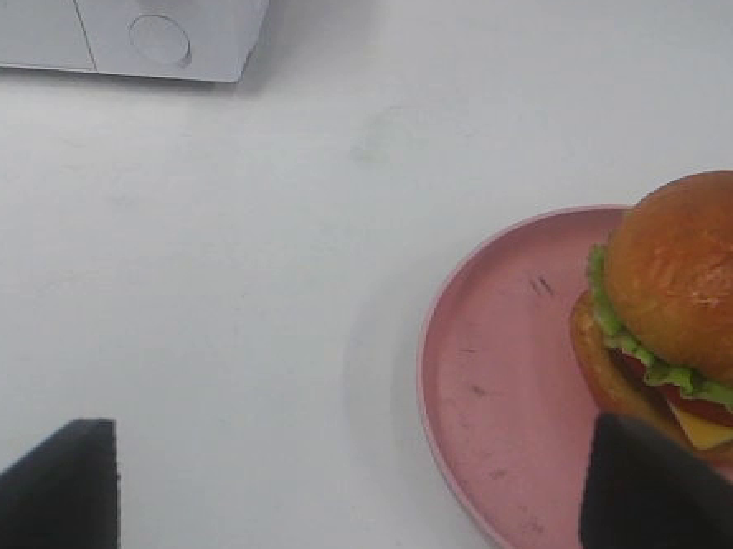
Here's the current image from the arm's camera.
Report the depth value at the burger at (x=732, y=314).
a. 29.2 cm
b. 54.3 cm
a.
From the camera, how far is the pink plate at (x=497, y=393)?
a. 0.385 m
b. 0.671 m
a.
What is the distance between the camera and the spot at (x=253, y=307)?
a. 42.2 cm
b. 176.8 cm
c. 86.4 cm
a.
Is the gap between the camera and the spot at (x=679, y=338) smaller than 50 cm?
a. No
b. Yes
b.
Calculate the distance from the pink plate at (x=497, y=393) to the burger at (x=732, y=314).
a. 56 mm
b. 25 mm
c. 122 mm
c.
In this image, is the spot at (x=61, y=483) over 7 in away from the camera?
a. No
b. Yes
a.
